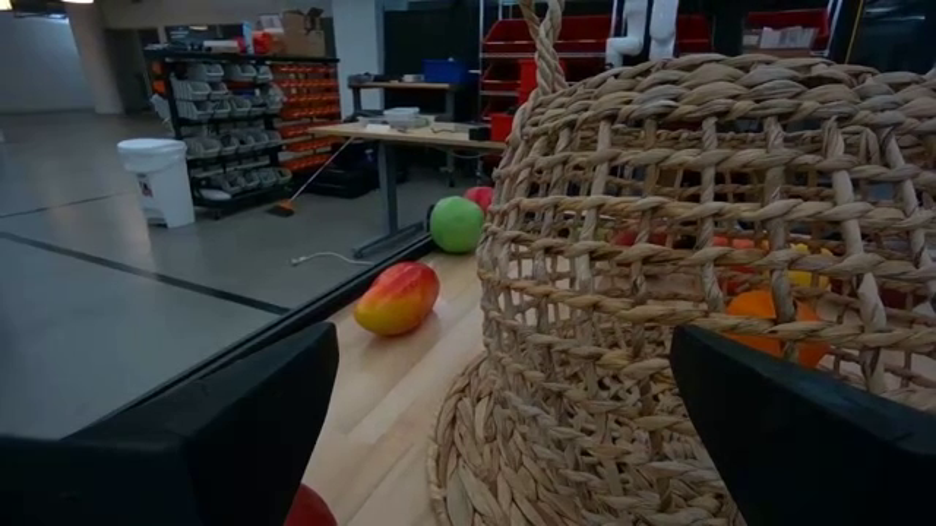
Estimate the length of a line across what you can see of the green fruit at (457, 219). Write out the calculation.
Real span ≈ 7.5 cm
Endpoints: (457, 197), (457, 253)
Apparent span = 253 - 197 = 56 px
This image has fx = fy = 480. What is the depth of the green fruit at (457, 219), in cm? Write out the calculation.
Depth = focal length * real span / apparent span = 480 * 7.5 / 56 = 64.3 cm
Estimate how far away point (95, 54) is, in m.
5.012
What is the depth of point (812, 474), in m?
0.071
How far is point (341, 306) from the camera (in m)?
0.506
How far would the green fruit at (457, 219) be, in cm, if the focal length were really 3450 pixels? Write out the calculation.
Depth = focal length * real span / apparent span = 3450 * 7.5 / 56 = 462.1 cm
